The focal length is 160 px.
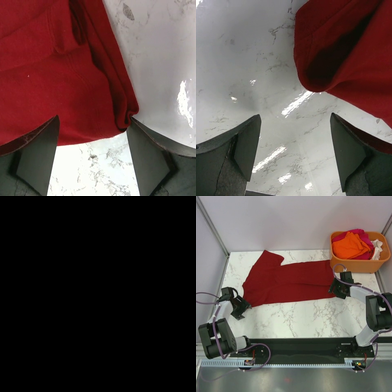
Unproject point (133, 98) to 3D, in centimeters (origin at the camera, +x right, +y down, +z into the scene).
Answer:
(3.1, 0.0, 14.0)

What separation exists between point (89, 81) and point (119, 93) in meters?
0.03

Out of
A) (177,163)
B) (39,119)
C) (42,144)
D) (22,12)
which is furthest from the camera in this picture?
(39,119)

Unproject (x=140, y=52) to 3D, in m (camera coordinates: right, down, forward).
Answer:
(0.034, -0.037, 0.128)

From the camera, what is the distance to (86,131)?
0.508 feet

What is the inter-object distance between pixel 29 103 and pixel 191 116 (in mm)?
163

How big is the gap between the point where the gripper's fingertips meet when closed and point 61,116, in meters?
0.04

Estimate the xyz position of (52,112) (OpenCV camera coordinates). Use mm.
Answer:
(-49, 15, 173)

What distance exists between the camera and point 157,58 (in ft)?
0.41

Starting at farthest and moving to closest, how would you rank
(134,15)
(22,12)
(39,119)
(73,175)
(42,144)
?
1. (73,175)
2. (39,119)
3. (22,12)
4. (134,15)
5. (42,144)

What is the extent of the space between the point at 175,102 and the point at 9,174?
0.412 feet

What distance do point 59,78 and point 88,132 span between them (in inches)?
2.32

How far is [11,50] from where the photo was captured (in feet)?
0.50

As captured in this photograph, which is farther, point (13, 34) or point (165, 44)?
point (13, 34)

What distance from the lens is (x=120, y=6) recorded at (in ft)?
0.40

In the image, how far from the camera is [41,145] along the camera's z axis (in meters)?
0.10

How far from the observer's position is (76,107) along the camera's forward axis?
15.6cm

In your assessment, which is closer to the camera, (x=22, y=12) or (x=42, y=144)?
(x=42, y=144)

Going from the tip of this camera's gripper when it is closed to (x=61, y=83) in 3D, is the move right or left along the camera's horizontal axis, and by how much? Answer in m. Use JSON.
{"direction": "left", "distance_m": 0.031}

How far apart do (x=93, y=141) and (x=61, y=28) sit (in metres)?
0.11

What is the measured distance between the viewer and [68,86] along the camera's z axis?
15.4cm

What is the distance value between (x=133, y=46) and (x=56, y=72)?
0.246 ft

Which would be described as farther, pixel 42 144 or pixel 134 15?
pixel 134 15

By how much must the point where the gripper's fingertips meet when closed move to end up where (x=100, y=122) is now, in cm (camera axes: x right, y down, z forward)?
(0.7, 0.1, -0.2)

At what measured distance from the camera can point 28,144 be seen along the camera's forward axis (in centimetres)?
8.3

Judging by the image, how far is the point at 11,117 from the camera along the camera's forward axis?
198mm

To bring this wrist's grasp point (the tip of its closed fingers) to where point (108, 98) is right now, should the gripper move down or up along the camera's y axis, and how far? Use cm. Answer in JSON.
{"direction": "up", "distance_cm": 2.1}
